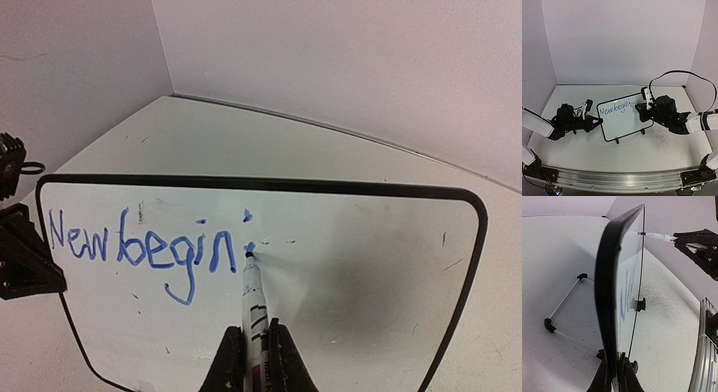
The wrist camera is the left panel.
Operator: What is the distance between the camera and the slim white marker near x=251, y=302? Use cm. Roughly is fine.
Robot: around 10 centimeters
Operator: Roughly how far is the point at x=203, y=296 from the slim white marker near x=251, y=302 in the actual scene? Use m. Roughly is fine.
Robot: around 0.06 meters
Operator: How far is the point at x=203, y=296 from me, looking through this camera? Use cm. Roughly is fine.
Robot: around 15 centimeters
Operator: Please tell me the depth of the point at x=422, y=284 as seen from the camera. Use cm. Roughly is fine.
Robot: around 13 centimeters
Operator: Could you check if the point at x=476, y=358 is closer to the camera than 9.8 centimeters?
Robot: nope
